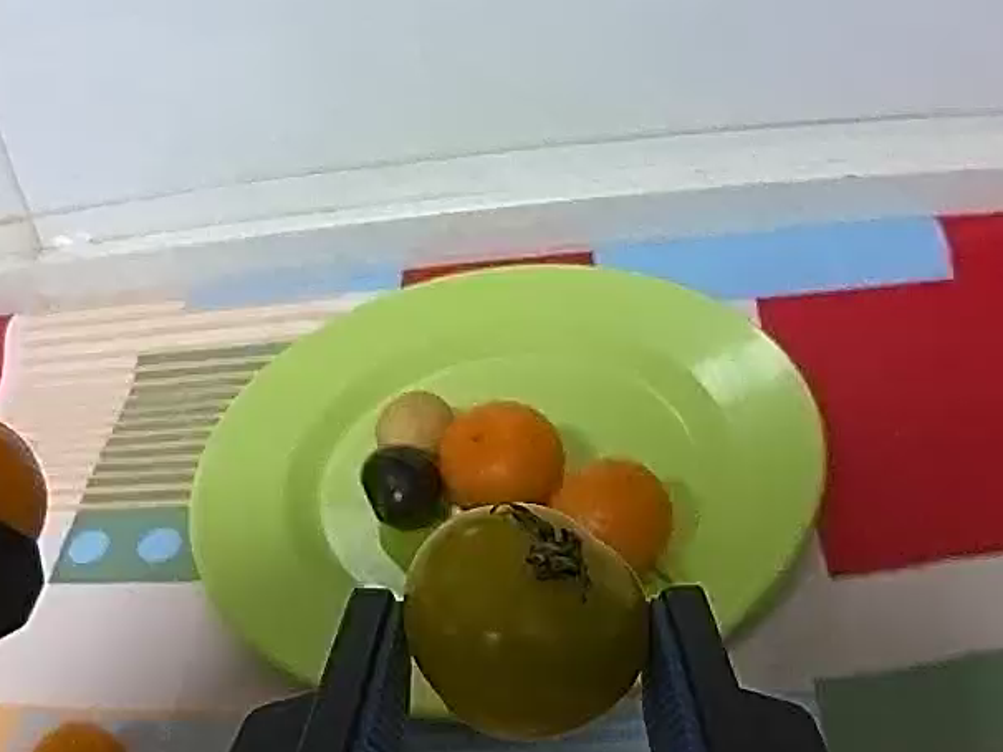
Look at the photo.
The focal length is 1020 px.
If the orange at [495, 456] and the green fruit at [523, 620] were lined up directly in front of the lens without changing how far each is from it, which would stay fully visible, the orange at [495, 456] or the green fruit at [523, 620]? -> The green fruit.
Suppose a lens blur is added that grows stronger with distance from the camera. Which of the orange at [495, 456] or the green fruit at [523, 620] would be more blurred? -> The orange.
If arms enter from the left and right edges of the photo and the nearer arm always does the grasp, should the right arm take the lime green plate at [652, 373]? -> Yes.
